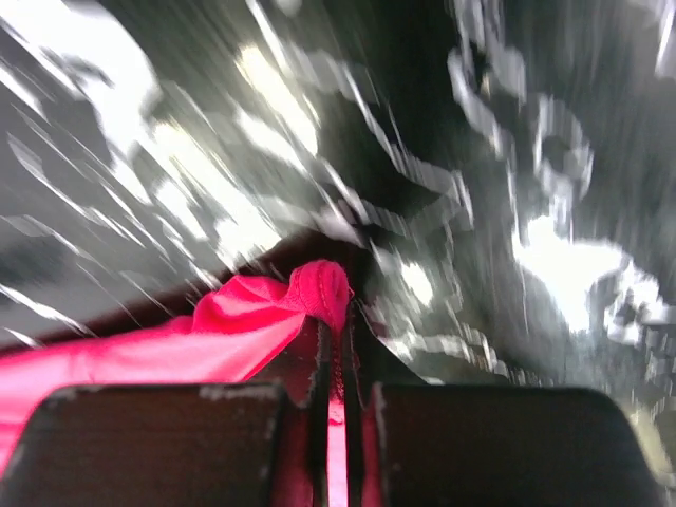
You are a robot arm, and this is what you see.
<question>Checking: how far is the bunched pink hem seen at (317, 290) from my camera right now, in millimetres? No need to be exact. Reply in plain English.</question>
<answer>The z-distance from the camera to the bunched pink hem seen at (317, 290) is 129 millimetres.</answer>
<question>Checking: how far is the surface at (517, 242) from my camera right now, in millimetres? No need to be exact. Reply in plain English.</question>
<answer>The z-distance from the camera to the surface at (517, 242) is 119 millimetres.</answer>
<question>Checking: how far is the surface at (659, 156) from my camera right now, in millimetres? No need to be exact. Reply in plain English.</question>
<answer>The z-distance from the camera to the surface at (659, 156) is 95 millimetres.</answer>
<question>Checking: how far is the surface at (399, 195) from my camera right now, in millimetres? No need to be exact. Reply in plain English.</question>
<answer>The z-distance from the camera to the surface at (399, 195) is 113 millimetres.</answer>
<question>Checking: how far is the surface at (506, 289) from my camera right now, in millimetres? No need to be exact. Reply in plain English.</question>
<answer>The z-distance from the camera to the surface at (506, 289) is 134 millimetres.</answer>
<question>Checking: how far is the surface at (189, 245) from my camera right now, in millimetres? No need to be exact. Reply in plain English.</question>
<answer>The z-distance from the camera to the surface at (189, 245) is 138 millimetres.</answer>
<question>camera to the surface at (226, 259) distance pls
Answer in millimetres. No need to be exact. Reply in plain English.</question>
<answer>The distance from the camera to the surface at (226, 259) comes out to 141 millimetres.</answer>
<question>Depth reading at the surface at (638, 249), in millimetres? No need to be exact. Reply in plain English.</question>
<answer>Looking through the camera, the surface at (638, 249) is about 115 millimetres away.</answer>
